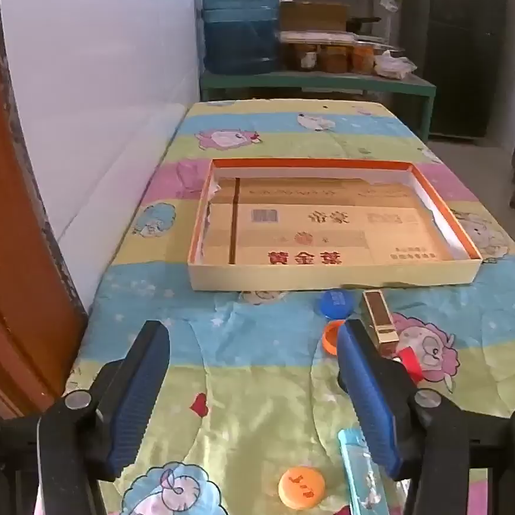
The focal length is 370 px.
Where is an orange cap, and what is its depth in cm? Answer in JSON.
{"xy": [301, 489], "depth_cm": 18.5}
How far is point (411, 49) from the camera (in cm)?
189.7
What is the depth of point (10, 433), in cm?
6.2
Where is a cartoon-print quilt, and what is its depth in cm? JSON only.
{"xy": [252, 403], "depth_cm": 24.8}
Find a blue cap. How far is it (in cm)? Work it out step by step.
Pixel: (337, 304)
Opposite edges: (318, 305), (354, 305)
Apparent span = 354 - 318 = 36 px
Physical span ≈ 3.3 cm
Depth = focal length * physical span / apparent span = 370 * 3.3 / 36 = 33.9 cm
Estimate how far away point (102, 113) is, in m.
0.36
